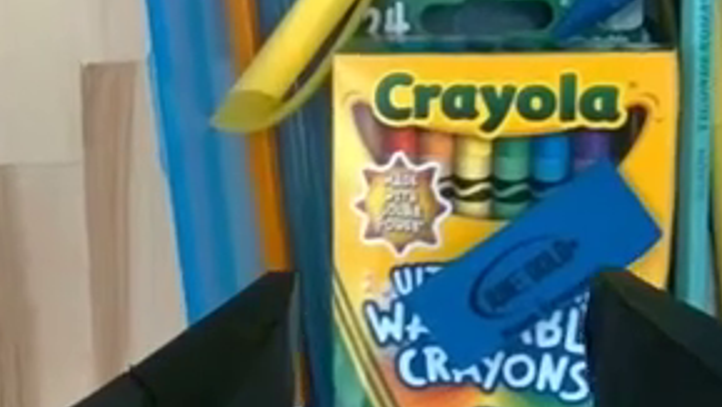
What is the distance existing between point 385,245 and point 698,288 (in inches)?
3.04

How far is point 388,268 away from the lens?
17.8 cm

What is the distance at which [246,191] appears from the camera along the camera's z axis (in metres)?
0.200

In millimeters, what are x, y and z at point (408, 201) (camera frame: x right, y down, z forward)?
(10, -1, 175)

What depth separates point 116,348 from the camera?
0.222 metres

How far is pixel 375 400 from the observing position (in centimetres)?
18.4

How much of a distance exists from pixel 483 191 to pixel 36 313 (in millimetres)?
130

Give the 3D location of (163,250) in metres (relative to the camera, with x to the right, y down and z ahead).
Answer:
(-0.053, 0.013, 0.218)

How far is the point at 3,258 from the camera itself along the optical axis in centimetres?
22.2

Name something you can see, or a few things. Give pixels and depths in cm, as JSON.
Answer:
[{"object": "crayon box", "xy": [498, 111], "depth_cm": 16.8}, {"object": "blue eraser", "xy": [545, 268], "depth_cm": 16.8}]

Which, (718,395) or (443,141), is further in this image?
(443,141)

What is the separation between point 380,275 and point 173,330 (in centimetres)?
7.1

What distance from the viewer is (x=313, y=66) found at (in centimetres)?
19.9

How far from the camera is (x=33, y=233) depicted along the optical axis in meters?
0.221

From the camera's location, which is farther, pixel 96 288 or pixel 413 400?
pixel 96 288

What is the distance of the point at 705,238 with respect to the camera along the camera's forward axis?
0.635 ft

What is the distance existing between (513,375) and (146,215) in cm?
10.5

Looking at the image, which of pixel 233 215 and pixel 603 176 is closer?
pixel 603 176
